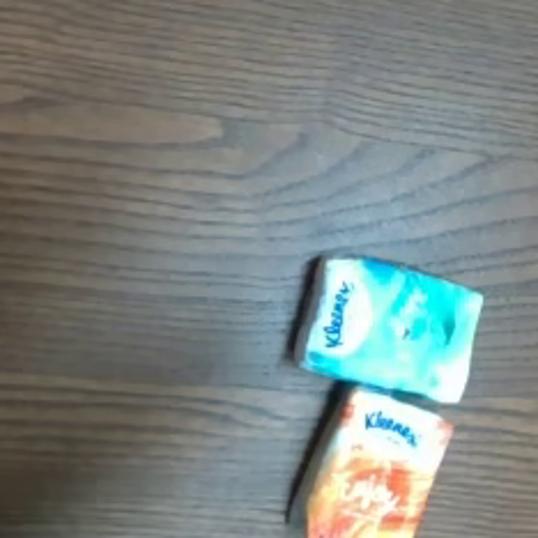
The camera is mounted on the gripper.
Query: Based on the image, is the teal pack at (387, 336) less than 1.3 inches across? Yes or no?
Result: no
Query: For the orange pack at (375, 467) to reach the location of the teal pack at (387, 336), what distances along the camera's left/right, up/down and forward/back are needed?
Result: 0.2 inches to the right, 2.3 inches up, 0.1 inches back
